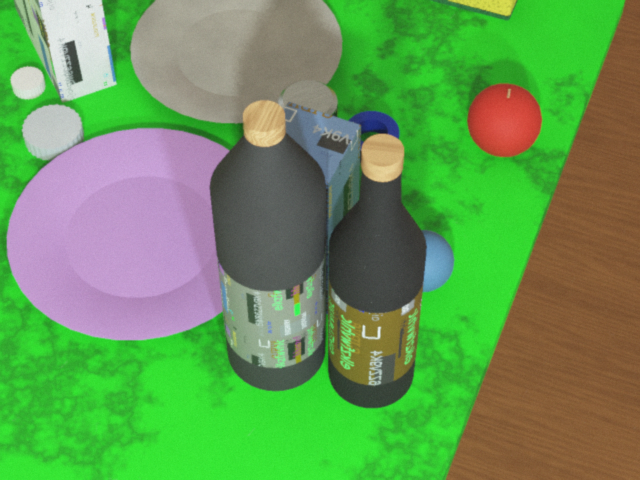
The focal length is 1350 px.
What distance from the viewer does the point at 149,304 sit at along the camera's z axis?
4.016ft

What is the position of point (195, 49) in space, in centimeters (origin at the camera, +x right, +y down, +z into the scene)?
(-13.1, -20.1, 142.1)

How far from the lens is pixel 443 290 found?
4.074ft

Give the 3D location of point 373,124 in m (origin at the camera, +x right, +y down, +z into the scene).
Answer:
(0.054, -0.116, 1.348)

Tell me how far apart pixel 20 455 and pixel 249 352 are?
214mm

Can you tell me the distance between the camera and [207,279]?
4.067 ft

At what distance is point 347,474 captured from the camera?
1.131 m

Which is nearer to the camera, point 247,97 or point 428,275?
point 428,275

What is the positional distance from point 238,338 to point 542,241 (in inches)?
49.18

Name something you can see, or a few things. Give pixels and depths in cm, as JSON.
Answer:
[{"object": "bottle", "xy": [271, 253], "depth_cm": 101.4}]

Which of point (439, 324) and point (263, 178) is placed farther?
point (439, 324)

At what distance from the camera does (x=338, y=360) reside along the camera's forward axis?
1.130 meters

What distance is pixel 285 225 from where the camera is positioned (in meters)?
0.992

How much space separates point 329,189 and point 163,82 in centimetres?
36.5

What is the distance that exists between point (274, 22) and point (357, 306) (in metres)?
0.496

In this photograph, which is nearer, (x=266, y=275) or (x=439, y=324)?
(x=266, y=275)

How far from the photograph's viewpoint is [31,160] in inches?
52.60

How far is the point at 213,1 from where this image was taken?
145.8cm
